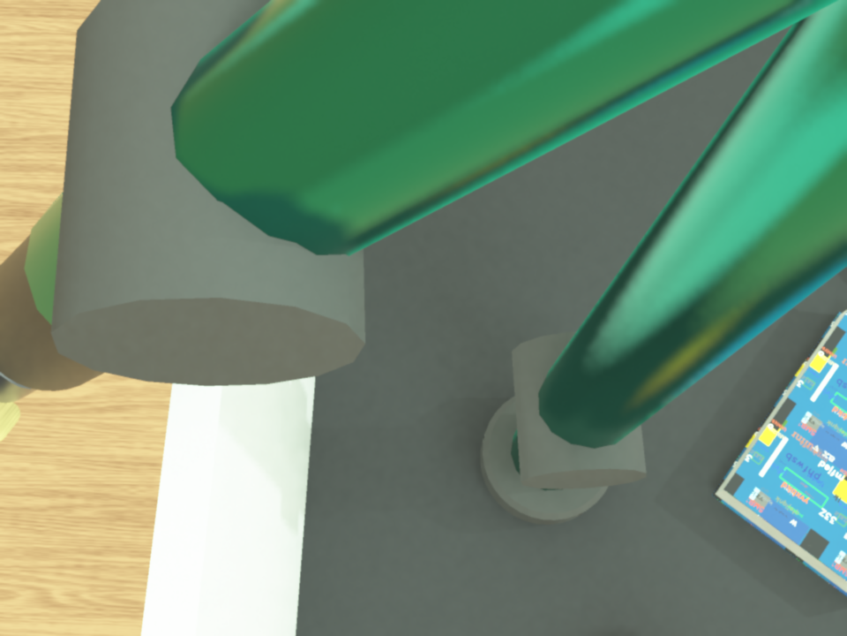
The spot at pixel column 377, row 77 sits 6.7 inches from the camera.
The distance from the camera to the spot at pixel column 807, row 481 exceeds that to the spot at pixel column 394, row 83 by 20.0 inches.
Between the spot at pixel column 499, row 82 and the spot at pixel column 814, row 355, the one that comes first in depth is the spot at pixel column 499, row 82.
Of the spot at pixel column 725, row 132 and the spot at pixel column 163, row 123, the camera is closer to the spot at pixel column 163, row 123.
